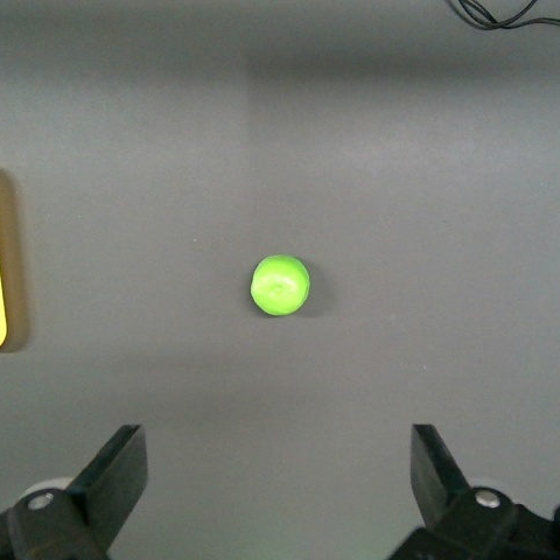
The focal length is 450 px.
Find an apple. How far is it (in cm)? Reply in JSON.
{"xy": [279, 285], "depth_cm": 55.7}
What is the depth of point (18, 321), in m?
0.655
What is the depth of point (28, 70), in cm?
60.2
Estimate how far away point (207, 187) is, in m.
0.614
